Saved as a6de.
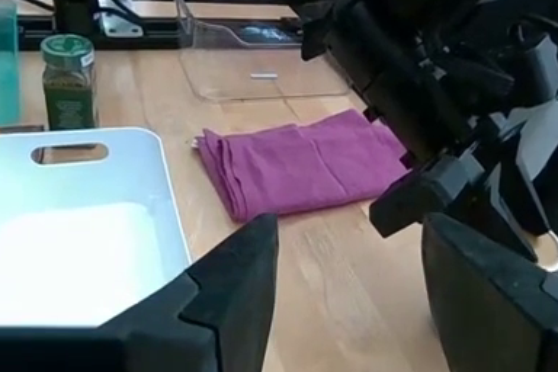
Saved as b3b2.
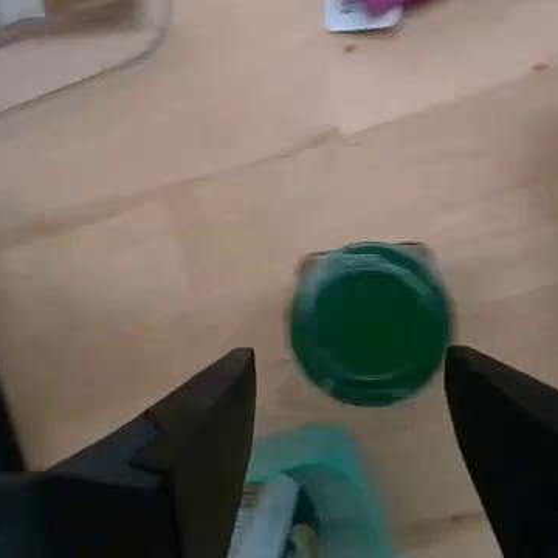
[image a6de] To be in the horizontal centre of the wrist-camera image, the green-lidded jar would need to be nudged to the right.
